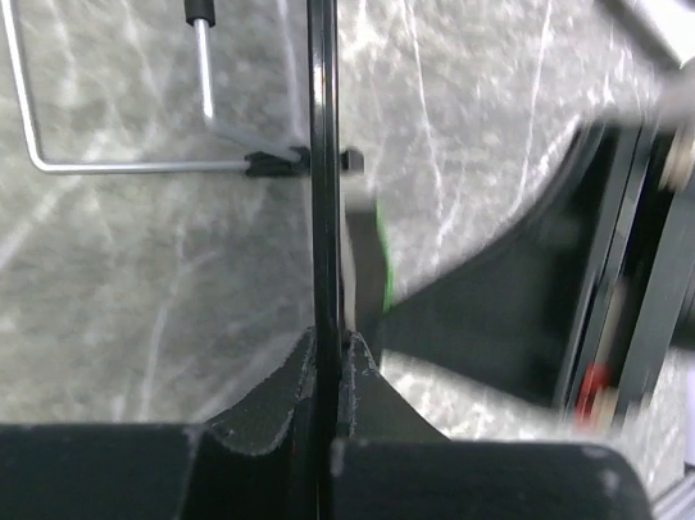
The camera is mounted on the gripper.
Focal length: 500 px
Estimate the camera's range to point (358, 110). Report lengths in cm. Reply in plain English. The camera is 34.2cm from point (358, 110).
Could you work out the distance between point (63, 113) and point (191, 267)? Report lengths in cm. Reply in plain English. Somewhere around 9.6cm.
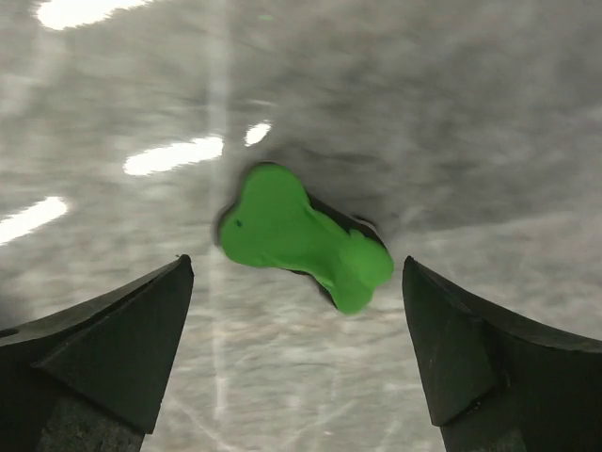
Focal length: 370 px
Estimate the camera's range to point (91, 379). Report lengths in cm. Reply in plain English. The camera is 8.2cm from point (91, 379).
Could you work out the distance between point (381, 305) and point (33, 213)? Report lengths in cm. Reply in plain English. Somewhere around 17.6cm.
